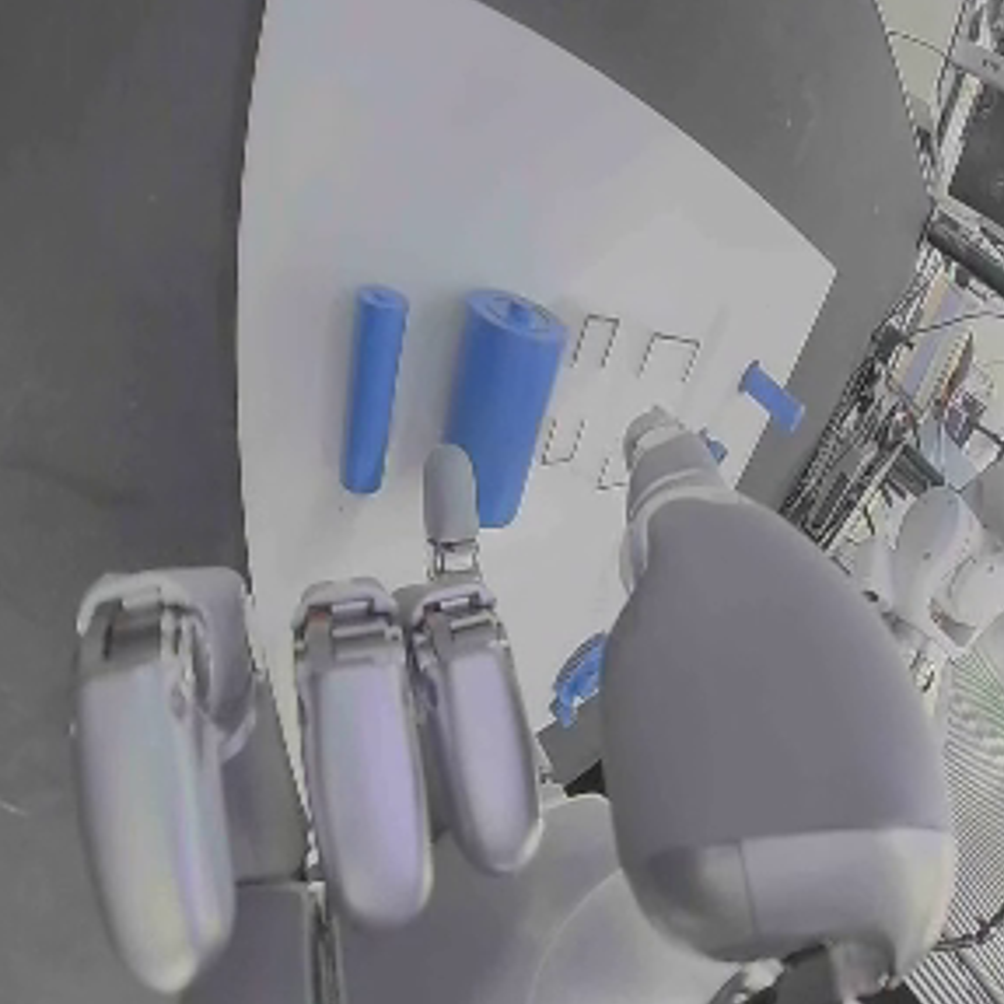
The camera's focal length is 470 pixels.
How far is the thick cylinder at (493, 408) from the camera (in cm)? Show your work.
Real size ≈ 2.9 cm
Edges: (449, 402), (542, 416)
Size in pixels = √((542 - 449)² + (416 - 402)²) = 94 px
Depth = focal length × real size / size in pixels = 470 × 2.9 / 94 = 14.5 cm
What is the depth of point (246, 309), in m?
0.10
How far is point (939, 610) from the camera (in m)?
0.36
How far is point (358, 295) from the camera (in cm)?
11.3
